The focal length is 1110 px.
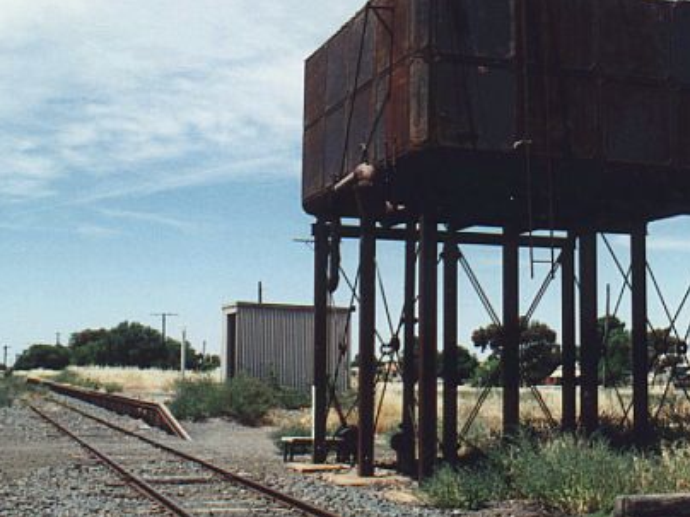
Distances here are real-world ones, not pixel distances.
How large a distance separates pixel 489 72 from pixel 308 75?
19.9ft

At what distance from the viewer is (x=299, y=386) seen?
43.2m

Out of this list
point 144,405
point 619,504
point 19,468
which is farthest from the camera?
point 144,405

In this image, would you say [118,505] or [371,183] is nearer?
[118,505]

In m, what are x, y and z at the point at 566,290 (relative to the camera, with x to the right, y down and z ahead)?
(3.83, 0.56, 18.99)

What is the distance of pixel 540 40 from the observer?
15.9 metres

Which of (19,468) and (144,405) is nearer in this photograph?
(19,468)

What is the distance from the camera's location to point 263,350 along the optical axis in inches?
1676

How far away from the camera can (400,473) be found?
1771 centimetres

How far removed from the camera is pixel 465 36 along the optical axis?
15.4 m

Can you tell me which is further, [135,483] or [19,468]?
[19,468]

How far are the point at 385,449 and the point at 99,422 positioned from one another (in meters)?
13.6

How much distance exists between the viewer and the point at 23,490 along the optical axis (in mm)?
15831

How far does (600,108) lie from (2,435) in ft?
62.1

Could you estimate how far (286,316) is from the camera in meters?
43.3

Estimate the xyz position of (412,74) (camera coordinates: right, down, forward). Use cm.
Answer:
(94, -256, 1526)

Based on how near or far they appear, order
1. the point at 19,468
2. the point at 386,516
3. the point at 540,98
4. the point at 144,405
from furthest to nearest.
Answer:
the point at 144,405 > the point at 19,468 > the point at 540,98 > the point at 386,516

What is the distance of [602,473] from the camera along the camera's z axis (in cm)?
1283

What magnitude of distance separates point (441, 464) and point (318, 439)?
12.2 ft

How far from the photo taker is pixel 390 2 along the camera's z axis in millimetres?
16436

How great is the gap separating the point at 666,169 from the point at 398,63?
4256mm

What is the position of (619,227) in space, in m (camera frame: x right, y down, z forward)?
(4.64, -0.52, 18.51)

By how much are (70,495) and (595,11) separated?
1018 centimetres
